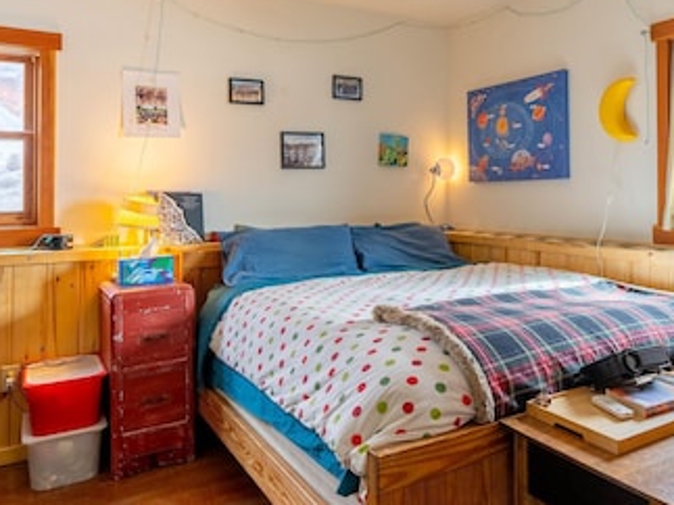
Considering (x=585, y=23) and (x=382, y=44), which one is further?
(x=382, y=44)

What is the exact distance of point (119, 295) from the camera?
290 centimetres

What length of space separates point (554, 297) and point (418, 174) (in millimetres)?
2141

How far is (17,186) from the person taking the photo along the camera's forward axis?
3.37m

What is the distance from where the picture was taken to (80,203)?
339 centimetres

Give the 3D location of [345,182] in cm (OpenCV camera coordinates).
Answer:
(7, -46, 398)

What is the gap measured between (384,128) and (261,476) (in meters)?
2.41

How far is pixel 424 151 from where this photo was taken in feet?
13.8

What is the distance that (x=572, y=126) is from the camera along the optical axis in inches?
124

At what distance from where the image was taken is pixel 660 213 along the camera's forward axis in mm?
2658

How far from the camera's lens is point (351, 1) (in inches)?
147

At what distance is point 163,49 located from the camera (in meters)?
3.47

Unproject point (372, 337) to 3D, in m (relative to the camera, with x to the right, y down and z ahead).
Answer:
(0.12, 0.25, 1.88)

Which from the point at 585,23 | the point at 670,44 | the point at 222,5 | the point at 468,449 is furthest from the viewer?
the point at 222,5

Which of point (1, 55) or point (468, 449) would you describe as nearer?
point (468, 449)

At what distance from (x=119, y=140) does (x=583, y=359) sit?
2650 millimetres

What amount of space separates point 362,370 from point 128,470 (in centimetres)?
168

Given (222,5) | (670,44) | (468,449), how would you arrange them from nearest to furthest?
(468,449)
(670,44)
(222,5)

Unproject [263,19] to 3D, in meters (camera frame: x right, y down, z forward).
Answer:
(-0.42, -1.40, 3.66)

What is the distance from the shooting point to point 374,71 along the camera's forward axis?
3.99 m

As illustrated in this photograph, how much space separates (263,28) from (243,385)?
84.8 inches

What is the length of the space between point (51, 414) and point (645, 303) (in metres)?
2.45
